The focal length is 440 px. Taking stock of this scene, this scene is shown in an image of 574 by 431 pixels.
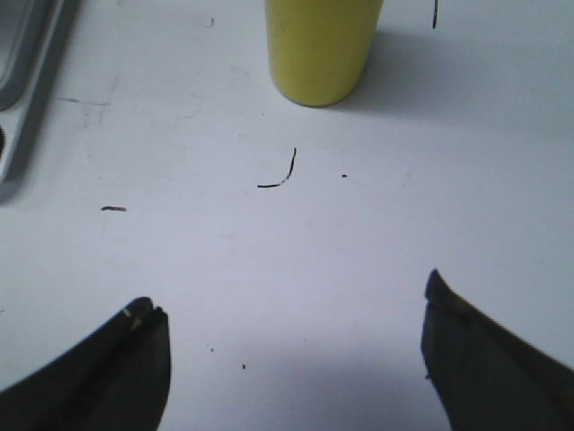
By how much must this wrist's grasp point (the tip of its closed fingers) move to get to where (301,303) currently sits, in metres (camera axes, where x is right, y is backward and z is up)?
(0.007, -0.145, -0.026)

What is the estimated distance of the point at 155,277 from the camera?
0.265 meters

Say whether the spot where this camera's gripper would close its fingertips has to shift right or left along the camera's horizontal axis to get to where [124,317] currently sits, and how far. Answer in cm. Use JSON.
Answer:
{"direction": "left", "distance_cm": 3.9}

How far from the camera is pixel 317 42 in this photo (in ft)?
0.775

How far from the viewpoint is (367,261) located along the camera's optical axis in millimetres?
267

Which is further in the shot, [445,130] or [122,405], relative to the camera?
[445,130]

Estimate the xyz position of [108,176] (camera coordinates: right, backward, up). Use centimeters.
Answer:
(-11.1, -28.1, 1.8)

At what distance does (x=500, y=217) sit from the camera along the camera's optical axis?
10.82 inches

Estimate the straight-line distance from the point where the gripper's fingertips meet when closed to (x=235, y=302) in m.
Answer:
0.151

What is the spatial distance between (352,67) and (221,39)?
10.1 centimetres

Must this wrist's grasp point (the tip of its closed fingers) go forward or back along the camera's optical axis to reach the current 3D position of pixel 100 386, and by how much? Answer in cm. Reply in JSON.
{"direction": "back", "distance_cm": 3.7}

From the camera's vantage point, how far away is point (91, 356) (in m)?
0.084

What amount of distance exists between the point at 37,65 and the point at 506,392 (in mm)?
302

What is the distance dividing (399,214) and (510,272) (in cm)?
7.3

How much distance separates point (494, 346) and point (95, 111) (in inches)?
11.01

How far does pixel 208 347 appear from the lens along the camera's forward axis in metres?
0.255

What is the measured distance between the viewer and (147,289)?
263mm

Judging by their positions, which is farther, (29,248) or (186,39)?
(186,39)

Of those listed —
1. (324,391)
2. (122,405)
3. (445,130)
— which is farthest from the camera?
(445,130)

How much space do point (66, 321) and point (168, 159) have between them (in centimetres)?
11.2

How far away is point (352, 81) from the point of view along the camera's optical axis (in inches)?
11.01

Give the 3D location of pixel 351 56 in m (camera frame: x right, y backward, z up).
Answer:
(0.038, -0.251, 0.084)

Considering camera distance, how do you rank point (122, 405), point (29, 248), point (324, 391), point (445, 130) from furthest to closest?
point (445, 130)
point (29, 248)
point (324, 391)
point (122, 405)

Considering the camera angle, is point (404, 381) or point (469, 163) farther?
point (469, 163)

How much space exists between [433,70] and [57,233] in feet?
0.868

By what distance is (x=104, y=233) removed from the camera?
10.68 inches

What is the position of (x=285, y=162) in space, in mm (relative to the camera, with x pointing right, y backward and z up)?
(1, -284, 28)
